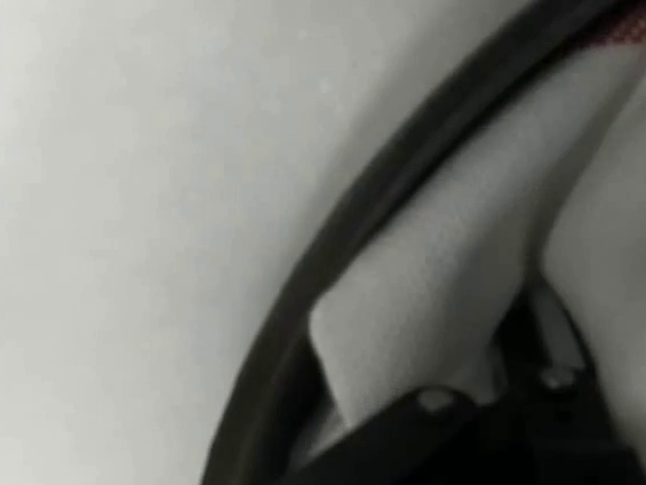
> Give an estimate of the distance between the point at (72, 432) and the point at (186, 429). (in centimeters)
2.7 centimeters
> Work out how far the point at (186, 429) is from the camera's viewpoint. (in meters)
0.203 meters
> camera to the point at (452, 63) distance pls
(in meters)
0.174 meters
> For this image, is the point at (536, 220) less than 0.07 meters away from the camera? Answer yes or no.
no
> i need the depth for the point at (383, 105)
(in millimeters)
177 millimeters
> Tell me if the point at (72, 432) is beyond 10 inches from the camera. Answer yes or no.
no
